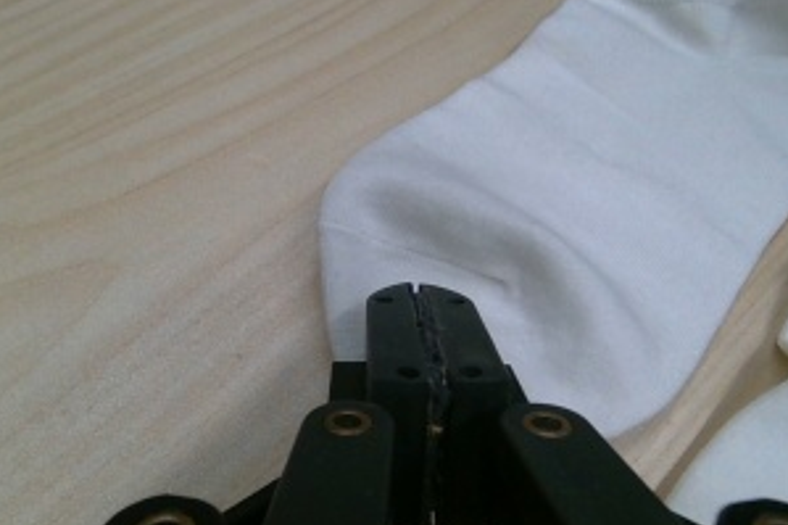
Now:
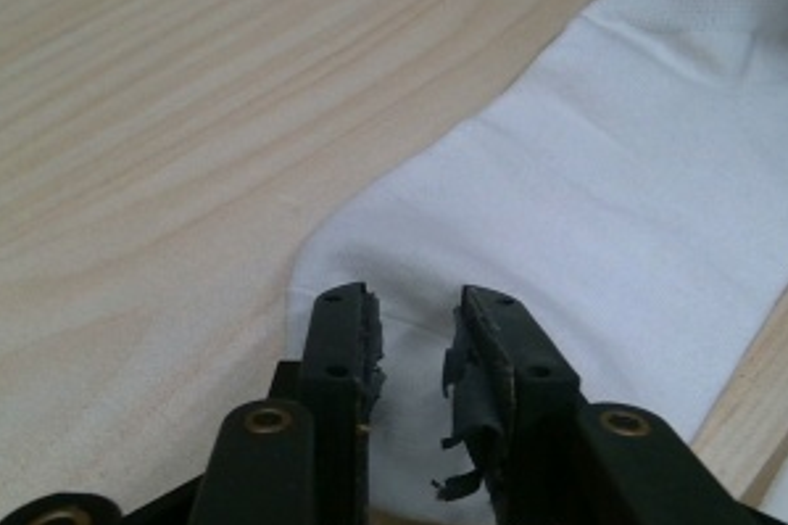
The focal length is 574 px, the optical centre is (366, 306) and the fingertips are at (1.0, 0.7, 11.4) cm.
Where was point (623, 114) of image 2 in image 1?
[614, 81]
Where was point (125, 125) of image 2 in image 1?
[98, 81]
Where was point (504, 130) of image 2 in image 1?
[509, 90]
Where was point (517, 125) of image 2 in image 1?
[522, 86]
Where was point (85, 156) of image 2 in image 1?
[57, 110]
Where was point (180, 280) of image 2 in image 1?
[149, 230]
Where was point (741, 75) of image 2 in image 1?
[726, 45]
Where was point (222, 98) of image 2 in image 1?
[197, 59]
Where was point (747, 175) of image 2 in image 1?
[728, 138]
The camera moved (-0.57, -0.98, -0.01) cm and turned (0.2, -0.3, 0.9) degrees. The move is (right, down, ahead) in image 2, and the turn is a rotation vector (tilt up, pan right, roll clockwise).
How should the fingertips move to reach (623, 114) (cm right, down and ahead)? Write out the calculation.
Match in image 1: (614, 81)
Lens distortion: small
With the camera's turn undone = (614, 81) rotated by (-0.2, 0.3, -0.9) degrees = (614, 79)
Shift in y = 79 - 114 = -35 px
Pixels from centre = 79 - 306 = -227 px
Depth = (focal length · move down - pixels from centre · move ahead) / shift = (574 · (-0.98) - (-227) · (-0.01)) / (-35) = (-562.52 - 2.27) / (-35) = -564.79 / (-35) = 16.1 cm
Right of the camera = (x - centre x) · depth / focal length = (623 - 366) · 16.1 / 574 = 7.2 cm
Down from the camera = (y - centre y) · depth / focal length = (114 - 306) · 16.1 / 574 = -5.4 cm
Offset = (right, down, depth) - fingertips = (7.2, -5.4, 16.1) - (1.0, 0.7, 11.4) = (6.2, -6.1, 4.7) cm
Between the fingers? no
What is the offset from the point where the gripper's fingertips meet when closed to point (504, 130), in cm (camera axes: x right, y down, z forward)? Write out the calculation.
Match in image 1: (509, 90)
Lens distortion: small
With the camera's turn undone = (509, 90) rotated by (-0.2, 0.3, -0.9) degrees = (509, 90)
Shift in y = 90 - 130 = -40 px
Pixels from centre = 90 - 306 = -216 px
Depth = (focal length · move down - pixels from centre · move ahead) / shift = (574 · (-0.98) - (-216) · (-0.01)) / (-40) = (-562.52 - 2.16) / (-40) = -564.68 / (-40) = 14.1 cm
Right of the camera = (x - centre x) · depth / focal length = (504 - 366) · 14.1 / 574 = 3.4 cm
Down from the camera = (y - centre y) · depth / focal length = (130 - 306) · 14.1 / 574 = -4.3 cm
Offset = (right, down, depth) - fingertips = (3.4, -4.3, 14.1) - (1.0, 0.7, 11.4) = (2.4, -5.0, 2.7) cm
Between the fingers? no
